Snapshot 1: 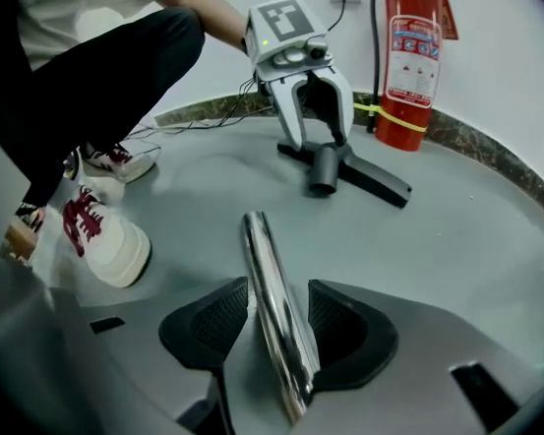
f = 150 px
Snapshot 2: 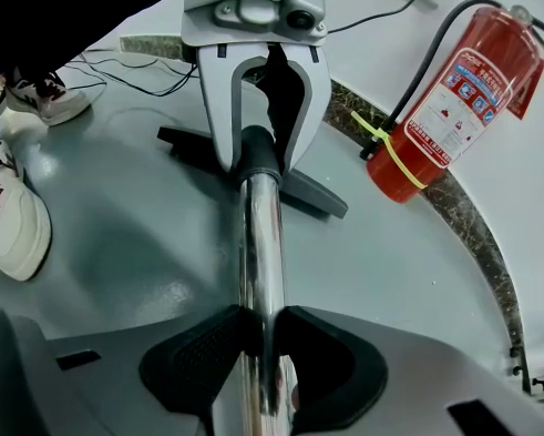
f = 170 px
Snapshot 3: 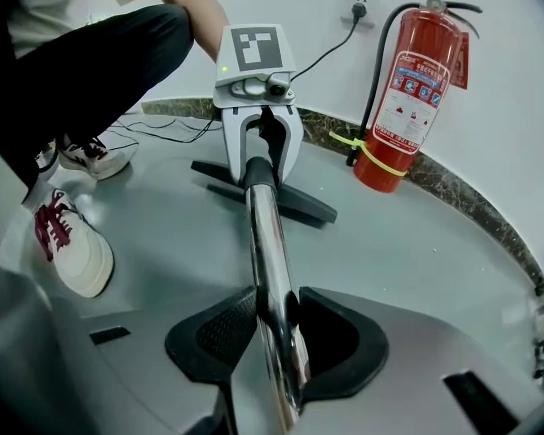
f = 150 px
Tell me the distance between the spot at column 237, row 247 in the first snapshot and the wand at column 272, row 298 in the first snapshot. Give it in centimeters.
8.7
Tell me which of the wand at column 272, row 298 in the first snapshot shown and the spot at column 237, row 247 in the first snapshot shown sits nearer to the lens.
wand at column 272, row 298 in the first snapshot shown
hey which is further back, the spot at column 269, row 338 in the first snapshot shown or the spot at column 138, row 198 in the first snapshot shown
spot at column 138, row 198 in the first snapshot shown
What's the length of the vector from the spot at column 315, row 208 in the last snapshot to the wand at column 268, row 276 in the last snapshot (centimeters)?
14.6
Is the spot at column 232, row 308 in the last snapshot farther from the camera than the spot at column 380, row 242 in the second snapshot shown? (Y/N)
N
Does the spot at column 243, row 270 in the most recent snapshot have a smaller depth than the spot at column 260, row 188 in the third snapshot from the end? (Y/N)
Y
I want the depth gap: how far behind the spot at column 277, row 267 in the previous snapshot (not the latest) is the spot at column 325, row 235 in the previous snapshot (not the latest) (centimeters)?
11.8
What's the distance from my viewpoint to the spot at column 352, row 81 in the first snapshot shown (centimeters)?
30.7
